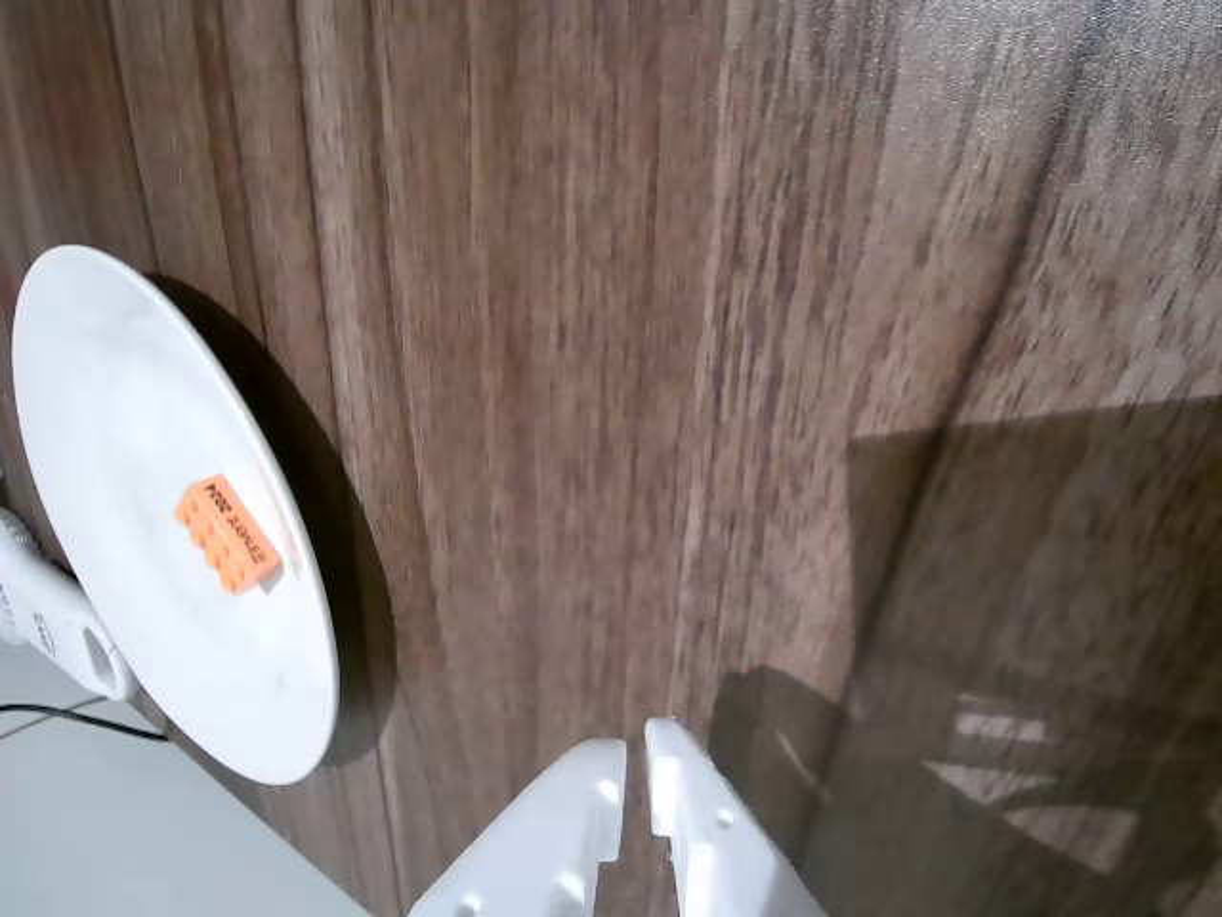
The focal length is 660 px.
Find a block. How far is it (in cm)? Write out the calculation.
Position in the image: (226, 532)
Edge pixels: (193, 484), (260, 584)
Span in pixels = √((260 - 193)² + (584 - 484)²) = 120 px
Actual span ≈ 4.3 cm
Depth = focal length · actual span / span in pixels = 660 · 4.3 / 120 = 23.6 cm
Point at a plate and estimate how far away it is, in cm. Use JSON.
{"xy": [113, 419], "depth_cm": 28.2}
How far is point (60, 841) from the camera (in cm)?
38.8
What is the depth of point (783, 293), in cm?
10.9
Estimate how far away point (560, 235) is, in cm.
13.1
